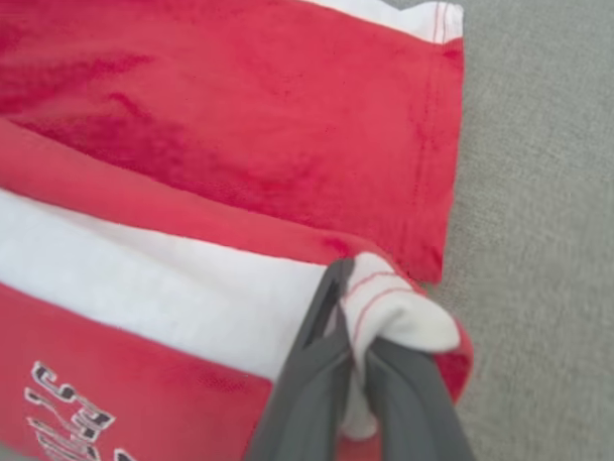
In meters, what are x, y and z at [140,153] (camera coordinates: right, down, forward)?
(-0.072, -0.034, 0.233)

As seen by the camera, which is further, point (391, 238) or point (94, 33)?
point (94, 33)

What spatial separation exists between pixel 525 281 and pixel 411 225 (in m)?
0.056

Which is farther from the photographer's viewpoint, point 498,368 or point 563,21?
point 563,21

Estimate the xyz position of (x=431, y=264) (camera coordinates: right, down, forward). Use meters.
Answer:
(0.053, 0.014, 0.206)

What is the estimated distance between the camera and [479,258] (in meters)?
0.210

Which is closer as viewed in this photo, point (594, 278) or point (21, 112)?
point (594, 278)

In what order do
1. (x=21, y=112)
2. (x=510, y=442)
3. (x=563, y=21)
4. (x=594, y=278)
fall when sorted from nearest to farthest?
(x=510, y=442) → (x=594, y=278) → (x=21, y=112) → (x=563, y=21)

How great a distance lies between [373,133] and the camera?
23.7 centimetres

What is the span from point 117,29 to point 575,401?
0.884 ft

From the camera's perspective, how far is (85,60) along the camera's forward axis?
24.4 centimetres

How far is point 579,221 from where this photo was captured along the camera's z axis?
215mm

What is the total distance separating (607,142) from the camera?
0.231 meters

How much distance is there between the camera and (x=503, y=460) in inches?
7.19

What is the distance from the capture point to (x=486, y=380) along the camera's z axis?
19.2 cm

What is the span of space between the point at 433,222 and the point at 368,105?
0.224ft

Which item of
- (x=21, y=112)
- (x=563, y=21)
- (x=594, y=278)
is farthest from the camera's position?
(x=563, y=21)

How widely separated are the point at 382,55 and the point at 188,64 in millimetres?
95

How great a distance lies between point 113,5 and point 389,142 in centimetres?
15.1

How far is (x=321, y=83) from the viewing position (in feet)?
0.812

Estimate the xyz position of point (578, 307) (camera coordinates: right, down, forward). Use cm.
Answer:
(11.9, 3.3, 20.0)

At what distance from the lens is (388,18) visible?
259 mm

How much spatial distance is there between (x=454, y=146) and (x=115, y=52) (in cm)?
16.4
